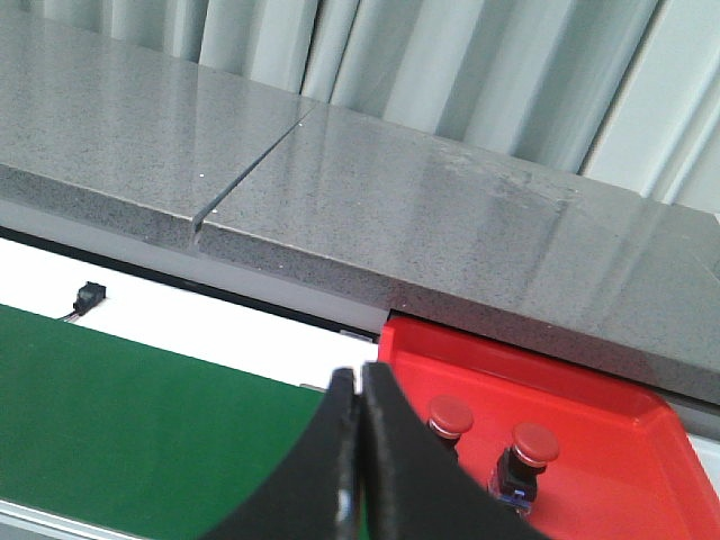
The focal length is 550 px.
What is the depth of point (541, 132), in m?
1.131
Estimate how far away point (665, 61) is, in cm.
101.8
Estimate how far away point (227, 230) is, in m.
0.577
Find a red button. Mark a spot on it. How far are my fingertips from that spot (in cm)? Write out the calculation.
Where the fingertips would meet: pixel (370, 409), depth ≈ 11.7 cm
Red button: pixel (451, 415), depth ≈ 43.5 cm
Ahead = object depth − fingertip depth = 43.5 − 11.7 = 31.8 cm
Right of the fingertips ≈ 7.1 cm
Down from the fingertips ≈ 9.2 cm
Straight-line distance = √(ahead² + right² + down²) = √(31.8² + 7.1² + 9.2²) = 33.9 cm
